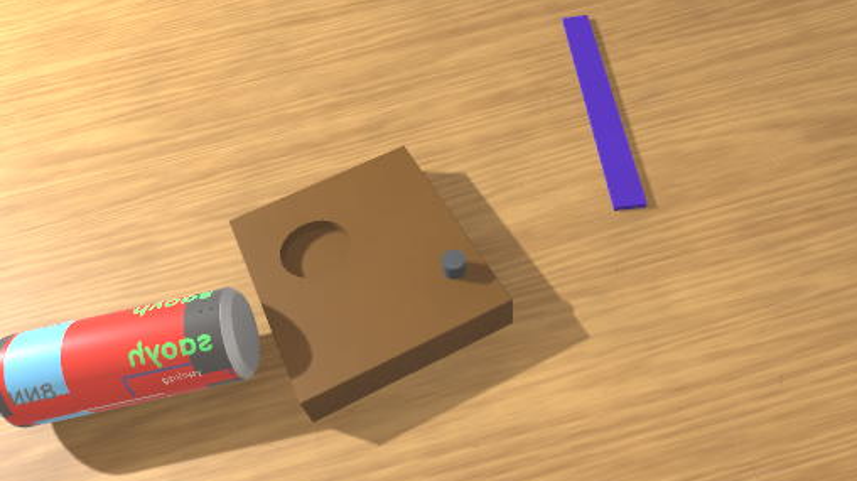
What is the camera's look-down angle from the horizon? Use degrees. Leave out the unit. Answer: 51
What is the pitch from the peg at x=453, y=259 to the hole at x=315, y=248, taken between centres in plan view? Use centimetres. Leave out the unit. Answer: 8.9
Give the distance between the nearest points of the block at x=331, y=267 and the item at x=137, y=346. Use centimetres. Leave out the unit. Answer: 0.7
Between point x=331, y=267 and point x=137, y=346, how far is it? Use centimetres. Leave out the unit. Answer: 11.7
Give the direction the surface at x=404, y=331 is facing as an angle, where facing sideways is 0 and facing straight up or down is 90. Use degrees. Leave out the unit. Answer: 90
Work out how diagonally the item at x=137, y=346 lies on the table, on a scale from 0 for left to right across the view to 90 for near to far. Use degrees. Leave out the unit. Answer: 10
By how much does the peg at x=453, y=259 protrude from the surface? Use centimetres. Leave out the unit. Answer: 1.0
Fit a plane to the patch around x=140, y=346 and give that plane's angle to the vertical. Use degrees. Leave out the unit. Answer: 64
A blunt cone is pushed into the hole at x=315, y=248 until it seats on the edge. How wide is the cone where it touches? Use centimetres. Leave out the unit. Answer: 4.4
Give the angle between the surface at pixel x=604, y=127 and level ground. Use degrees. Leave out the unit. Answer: 0
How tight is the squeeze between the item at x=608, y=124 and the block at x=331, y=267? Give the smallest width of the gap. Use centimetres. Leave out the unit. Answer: 9.8
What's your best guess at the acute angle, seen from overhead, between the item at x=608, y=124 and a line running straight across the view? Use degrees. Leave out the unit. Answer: 88
